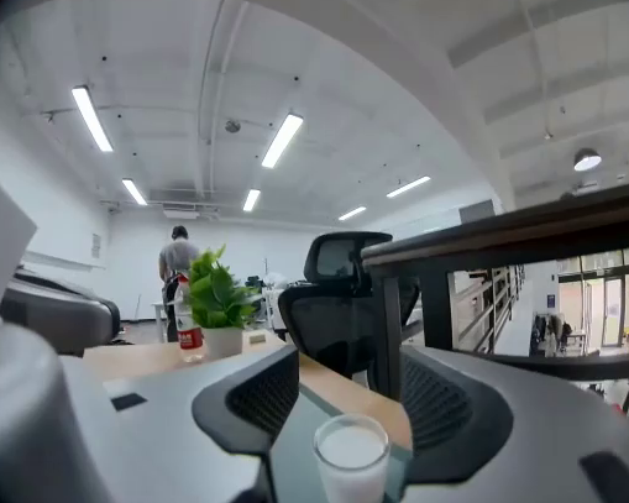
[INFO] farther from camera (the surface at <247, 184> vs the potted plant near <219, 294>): The surface at <247, 184>.
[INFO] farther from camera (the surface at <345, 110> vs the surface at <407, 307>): The surface at <345, 110>.
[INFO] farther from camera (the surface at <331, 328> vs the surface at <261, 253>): The surface at <261, 253>.
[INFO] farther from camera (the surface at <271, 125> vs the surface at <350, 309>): The surface at <271, 125>.
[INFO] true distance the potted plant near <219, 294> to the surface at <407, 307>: 0.65 metres.
